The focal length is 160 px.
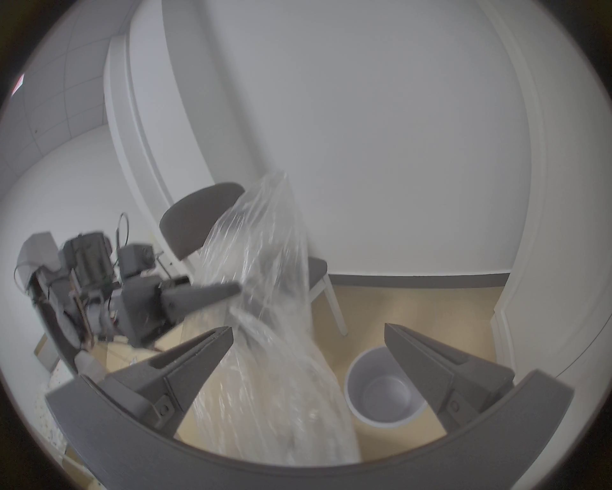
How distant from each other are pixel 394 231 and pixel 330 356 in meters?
0.63

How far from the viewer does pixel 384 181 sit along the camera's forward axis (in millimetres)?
588

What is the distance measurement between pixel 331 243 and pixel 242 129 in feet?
2.55

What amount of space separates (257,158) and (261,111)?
23.7cm

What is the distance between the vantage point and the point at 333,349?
26.59 inches

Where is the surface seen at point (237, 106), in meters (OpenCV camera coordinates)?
(-0.346, -0.717, 0.651)

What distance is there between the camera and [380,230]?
0.71 meters

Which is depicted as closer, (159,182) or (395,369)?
(395,369)

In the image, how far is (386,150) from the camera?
0.52 metres

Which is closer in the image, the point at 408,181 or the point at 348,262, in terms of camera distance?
the point at 408,181

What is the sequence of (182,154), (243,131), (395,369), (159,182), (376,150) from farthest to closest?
(159,182), (243,131), (182,154), (376,150), (395,369)

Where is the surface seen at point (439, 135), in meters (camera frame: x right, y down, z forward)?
(0.465, -0.380, 0.397)

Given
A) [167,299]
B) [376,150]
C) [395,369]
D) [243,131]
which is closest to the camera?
[167,299]

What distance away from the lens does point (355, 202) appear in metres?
0.69

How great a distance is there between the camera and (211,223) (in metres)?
0.60

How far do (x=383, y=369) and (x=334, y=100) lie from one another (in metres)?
0.98

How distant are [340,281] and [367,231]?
396mm

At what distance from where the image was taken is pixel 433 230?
0.59 metres

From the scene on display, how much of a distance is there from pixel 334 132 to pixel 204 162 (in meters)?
0.55

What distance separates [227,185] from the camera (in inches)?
25.34

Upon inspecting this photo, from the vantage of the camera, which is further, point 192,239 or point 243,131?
point 243,131

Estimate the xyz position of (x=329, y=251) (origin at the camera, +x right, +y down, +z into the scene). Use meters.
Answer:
(0.137, 0.028, 0.912)

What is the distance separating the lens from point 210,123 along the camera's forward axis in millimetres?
583
